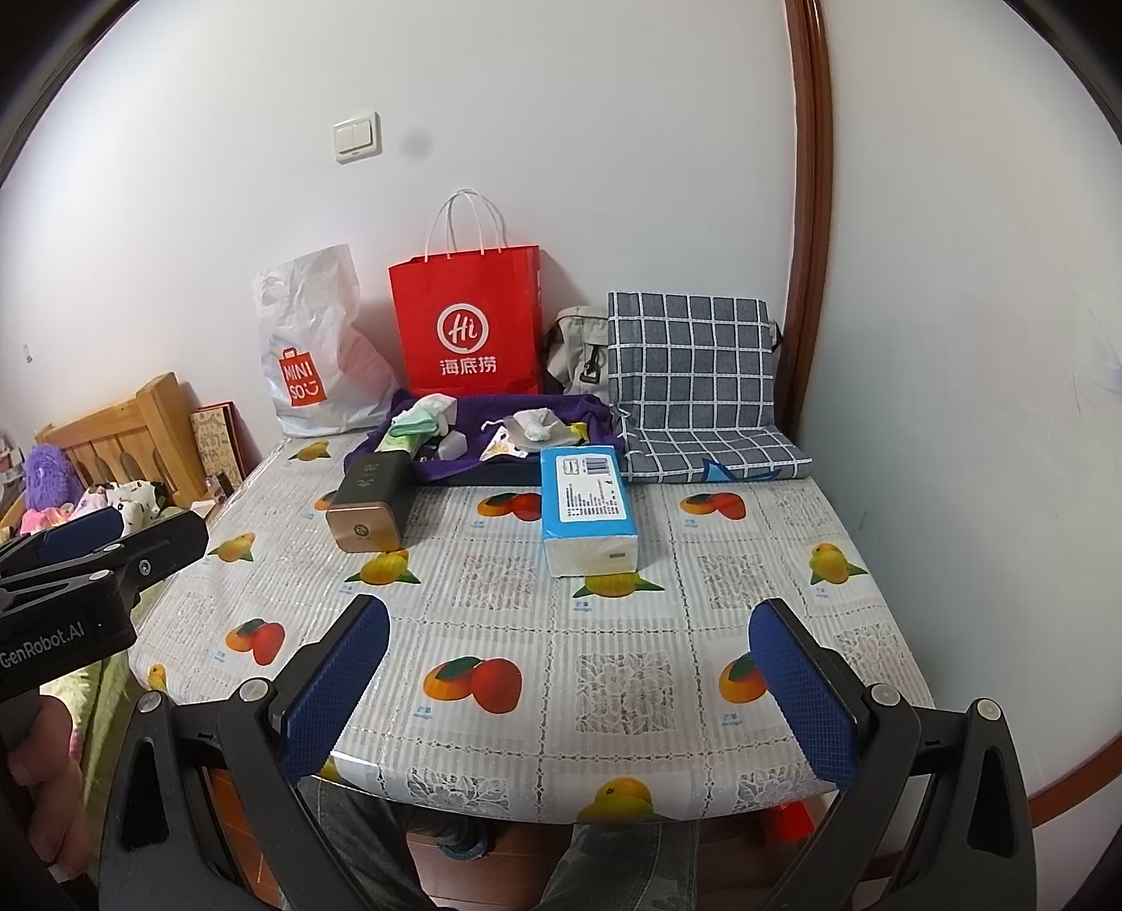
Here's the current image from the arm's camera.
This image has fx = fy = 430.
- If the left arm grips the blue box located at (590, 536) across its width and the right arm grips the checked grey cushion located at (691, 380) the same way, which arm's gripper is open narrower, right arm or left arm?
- left arm
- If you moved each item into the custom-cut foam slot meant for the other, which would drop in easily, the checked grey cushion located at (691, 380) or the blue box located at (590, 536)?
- the blue box
